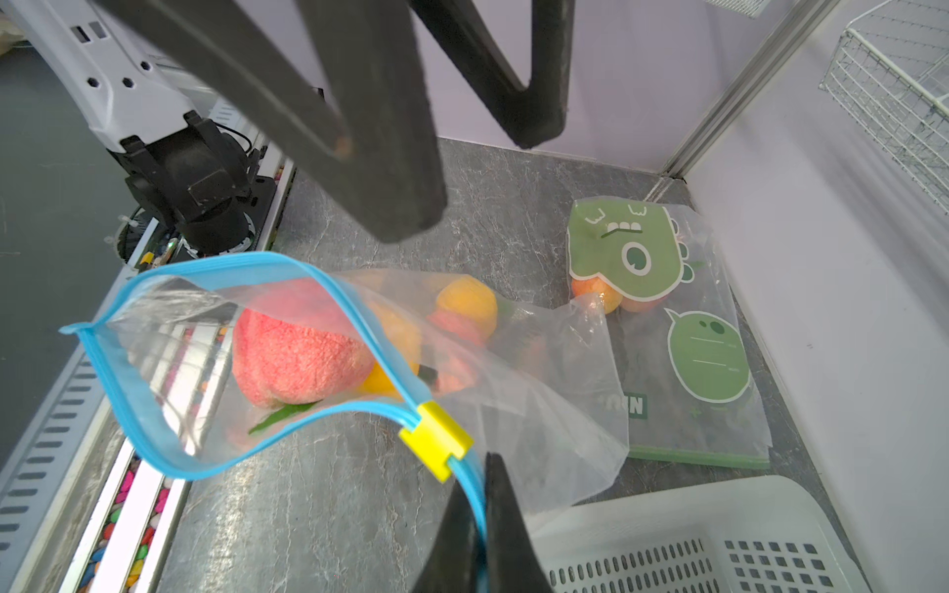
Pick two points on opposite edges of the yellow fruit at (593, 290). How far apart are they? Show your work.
Actual span ~ 6.5 cm
Opposite edges: (573, 279), (619, 304)
Span in the image = sqrt((619 - 573)**2 + (304 - 279)**2) = 52 px
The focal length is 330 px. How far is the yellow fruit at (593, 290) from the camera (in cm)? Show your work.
Distance from the camera = focal length * actual span / span in the image = 330 * 6.5 / 52 = 41.2 cm
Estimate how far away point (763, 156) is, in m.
0.564
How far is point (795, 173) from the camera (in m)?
0.514
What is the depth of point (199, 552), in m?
0.269
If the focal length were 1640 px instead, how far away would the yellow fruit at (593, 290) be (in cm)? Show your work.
Distance from the camera = focal length * actual span / span in the image = 1640 * 6.5 / 52 = 205.0 cm
